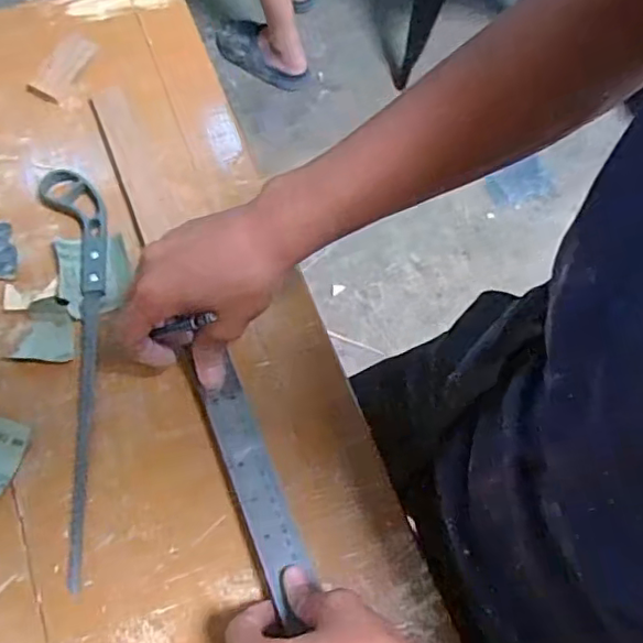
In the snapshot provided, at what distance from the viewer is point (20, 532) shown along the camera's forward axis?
0.41m

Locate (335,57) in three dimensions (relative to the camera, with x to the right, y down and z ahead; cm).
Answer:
(3.4, -66.7, 168.3)

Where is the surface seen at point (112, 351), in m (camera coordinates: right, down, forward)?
(-0.156, 0.023, 0.470)

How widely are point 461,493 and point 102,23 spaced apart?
1.737 ft

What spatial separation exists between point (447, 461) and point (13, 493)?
0.966 feet

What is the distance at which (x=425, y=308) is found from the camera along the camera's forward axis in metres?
1.42

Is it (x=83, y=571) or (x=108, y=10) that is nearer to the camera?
(x=83, y=571)

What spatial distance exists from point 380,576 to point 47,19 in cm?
57.1

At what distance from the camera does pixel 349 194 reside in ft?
1.25

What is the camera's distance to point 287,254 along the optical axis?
1.263 feet

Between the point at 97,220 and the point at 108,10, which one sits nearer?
the point at 97,220

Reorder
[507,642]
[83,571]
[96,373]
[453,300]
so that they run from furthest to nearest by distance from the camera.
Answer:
[453,300], [96,373], [83,571], [507,642]

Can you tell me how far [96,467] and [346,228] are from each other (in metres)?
0.24

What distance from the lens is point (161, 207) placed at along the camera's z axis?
1.757 feet

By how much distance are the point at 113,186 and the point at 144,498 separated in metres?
0.26

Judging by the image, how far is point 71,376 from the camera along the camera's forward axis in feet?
1.50

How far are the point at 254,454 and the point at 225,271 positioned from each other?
130 millimetres

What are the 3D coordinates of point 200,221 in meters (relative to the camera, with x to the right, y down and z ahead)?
(-0.078, -0.063, 0.414)

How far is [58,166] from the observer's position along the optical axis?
0.53 meters

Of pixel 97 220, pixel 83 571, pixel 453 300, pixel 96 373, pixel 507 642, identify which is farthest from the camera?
pixel 453 300

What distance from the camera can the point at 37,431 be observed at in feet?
1.44

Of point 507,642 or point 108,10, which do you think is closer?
point 507,642

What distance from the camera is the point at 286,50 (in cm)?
165.7
